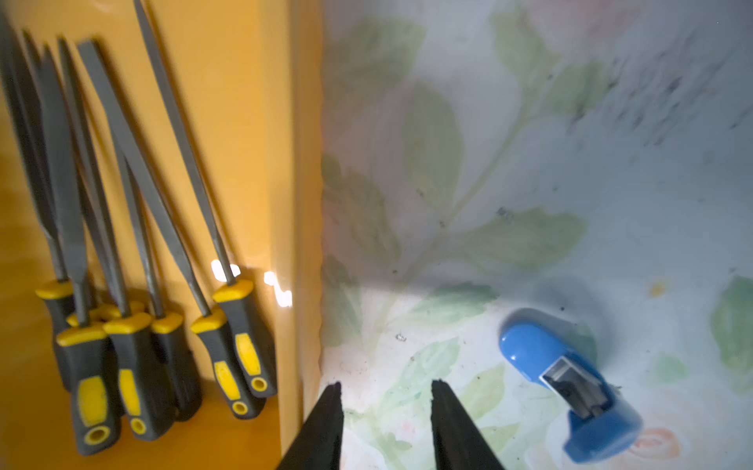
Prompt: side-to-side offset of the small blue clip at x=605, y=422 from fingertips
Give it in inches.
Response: 3 right

